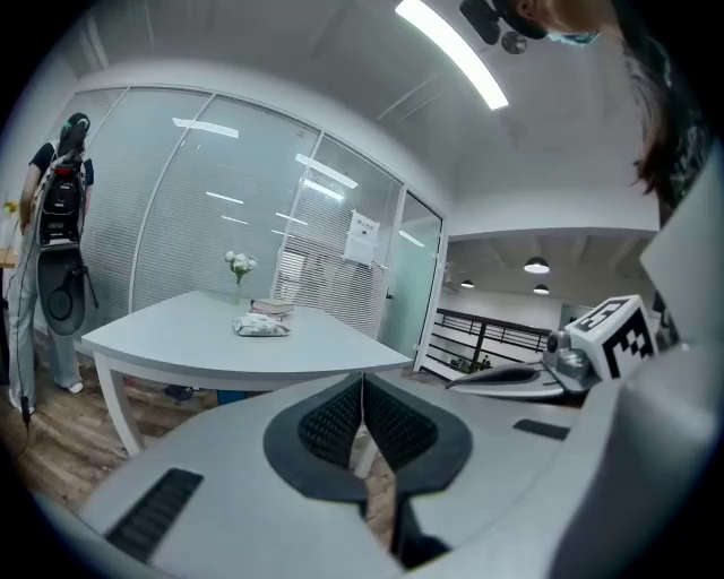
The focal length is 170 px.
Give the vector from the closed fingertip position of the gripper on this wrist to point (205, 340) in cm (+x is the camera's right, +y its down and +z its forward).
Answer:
(-45.5, 9.2, 26.8)

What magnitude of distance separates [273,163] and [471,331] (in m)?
3.013

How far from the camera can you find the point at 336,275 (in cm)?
154.3

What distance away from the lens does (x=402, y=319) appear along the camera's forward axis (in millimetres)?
2176

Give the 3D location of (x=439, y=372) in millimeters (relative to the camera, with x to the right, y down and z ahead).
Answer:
(1135, 1205, 2230)

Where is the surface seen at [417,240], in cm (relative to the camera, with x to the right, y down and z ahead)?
(76.8, -68.4, 221.9)

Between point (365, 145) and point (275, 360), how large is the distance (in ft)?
7.075

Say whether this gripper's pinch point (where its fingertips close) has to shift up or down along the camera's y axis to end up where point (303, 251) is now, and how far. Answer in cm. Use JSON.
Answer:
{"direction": "up", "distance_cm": 37.3}

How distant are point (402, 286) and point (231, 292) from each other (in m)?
1.794

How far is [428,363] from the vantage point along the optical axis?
8.163ft

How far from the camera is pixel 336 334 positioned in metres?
0.824

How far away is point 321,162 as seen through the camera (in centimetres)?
133.4

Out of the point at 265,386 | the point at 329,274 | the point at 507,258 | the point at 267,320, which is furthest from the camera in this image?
the point at 507,258

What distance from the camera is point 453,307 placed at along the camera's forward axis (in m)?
3.155

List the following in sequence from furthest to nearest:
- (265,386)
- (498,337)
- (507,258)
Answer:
(507,258) > (498,337) > (265,386)

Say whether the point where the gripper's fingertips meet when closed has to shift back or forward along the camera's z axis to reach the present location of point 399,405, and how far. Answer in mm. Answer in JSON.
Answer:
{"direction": "back", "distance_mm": 38}

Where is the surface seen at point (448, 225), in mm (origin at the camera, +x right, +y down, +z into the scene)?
(1420, -1062, 2524)

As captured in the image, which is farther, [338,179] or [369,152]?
[369,152]

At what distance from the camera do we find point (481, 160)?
2177mm

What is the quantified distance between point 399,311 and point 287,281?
4.609 feet

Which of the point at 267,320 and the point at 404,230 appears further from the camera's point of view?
the point at 404,230

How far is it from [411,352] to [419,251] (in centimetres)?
145.4

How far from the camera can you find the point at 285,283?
4.248ft

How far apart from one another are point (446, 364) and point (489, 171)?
10.494ft

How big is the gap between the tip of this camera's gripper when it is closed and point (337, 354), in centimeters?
49.5

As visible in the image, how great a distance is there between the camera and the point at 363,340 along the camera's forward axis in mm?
795

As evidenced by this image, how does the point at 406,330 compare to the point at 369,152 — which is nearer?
the point at 369,152
